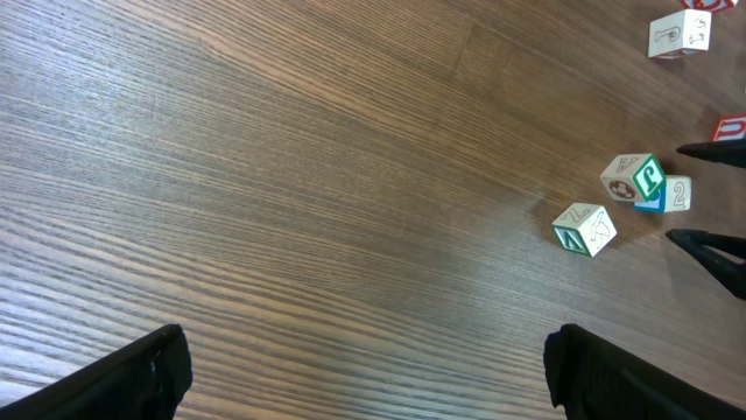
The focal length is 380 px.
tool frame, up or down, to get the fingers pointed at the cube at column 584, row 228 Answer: Down
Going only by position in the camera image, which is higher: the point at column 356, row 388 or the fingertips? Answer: The fingertips
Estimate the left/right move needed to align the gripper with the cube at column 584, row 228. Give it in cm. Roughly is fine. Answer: Right: 16 cm
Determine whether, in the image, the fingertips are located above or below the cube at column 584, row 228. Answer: Below
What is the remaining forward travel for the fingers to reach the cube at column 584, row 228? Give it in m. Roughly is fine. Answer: 0.18 m
